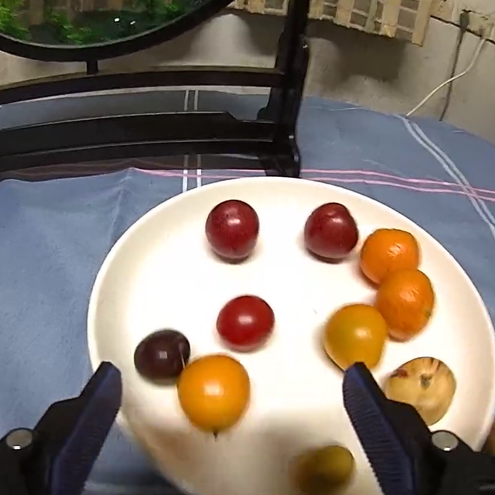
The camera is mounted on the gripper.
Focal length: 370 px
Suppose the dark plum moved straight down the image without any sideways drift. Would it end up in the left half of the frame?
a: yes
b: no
a: yes
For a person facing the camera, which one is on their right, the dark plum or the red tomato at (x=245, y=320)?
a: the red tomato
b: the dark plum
b: the dark plum
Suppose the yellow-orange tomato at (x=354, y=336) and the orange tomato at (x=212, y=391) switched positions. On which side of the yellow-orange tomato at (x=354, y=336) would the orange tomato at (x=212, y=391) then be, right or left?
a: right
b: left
a: right
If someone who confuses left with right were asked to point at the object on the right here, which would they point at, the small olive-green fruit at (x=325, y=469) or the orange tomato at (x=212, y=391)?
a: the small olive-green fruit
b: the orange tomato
b: the orange tomato
